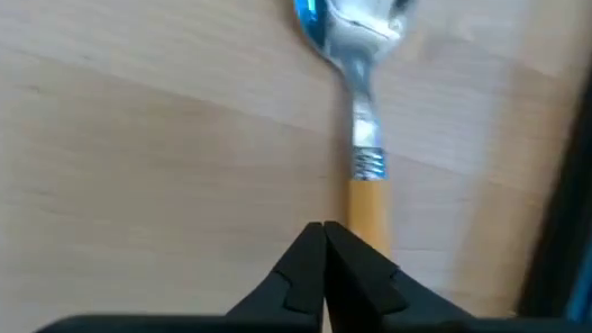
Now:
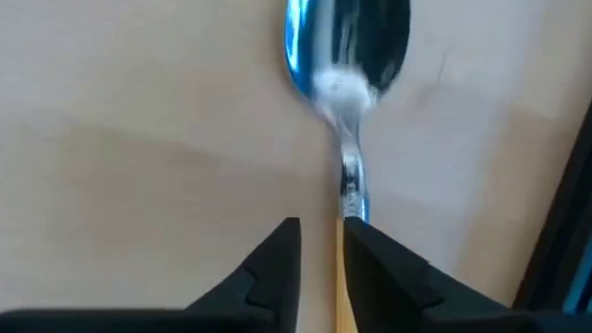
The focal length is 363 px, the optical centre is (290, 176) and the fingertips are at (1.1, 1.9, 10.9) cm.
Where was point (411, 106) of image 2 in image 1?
[421, 55]
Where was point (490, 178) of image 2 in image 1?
[498, 138]
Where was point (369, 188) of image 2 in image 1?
[382, 146]
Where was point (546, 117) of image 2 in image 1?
[552, 75]
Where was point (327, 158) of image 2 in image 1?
[337, 110]
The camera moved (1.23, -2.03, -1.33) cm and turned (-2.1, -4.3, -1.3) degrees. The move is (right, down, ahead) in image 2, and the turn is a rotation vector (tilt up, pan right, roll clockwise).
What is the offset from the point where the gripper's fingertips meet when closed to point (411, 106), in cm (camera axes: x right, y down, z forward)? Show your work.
Same point in image 1: (421, 55)
Lens distortion: small
Corrected for the turn = (421, 55) rotated by (2.1, 4.3, 1.3) degrees = (458, 39)
Shift in y = 39 - 106 = -67 px
Pixels from centre = 39 - 176 = -137 px
Depth = (focal length * move down - pixels from centre * move ahead) / shift = (363 * (-2.03) - (-137) * (-1.33)) / (-67) = (-736.89 - 182.21) / (-67) = -919.1 / (-67) = 13.7 cm
Right of the camera = (x - centre x) * depth / focal length = (411 - 290) * 13.7 / 363 = 4.6 cm
Down from the camera = (y - centre y) * depth / focal length = (106 - 176) * 13.7 / 363 = -2.6 cm
Offset = (right, down, depth) - fingertips = (4.6, -2.6, 13.7) - (1.1, 1.9, 10.9) = (3.5, -4.5, 2.8) cm
Would closing now pinch that exact spot? no
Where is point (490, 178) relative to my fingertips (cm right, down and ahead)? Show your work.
Same point in image 1: (498, 138)
Lens distortion: small
Corrected for the turn = (498, 138) rotated by (2.1, 4.3, 1.3) degrees = (538, 128)
Shift in y = 128 - 178 = -50 px
Pixels from centre = 128 - 176 = -48 px
Depth = (focal length * move down - pixels from centre * move ahead) / shift = (363 * (-2.03) - (-48) * (-1.33)) / (-50) = (-736.89 - 63.84) / (-50) = -800.73 / (-50) = 16.0 cm
Right of the camera = (x - centre x) * depth / focal length = (490 - 290) * 16.0 / 363 = 8.8 cm
Down from the camera = (y - centre y) * depth / focal length = (178 - 176) * 16.0 / 363 = 0.1 cm
Offset = (right, down, depth) - fingertips = (8.8, 0.1, 16.0) - (1.1, 1.9, 10.9) = (7.7, -1.8, 5.1) cm
Would closing now pinch that exact spot? no
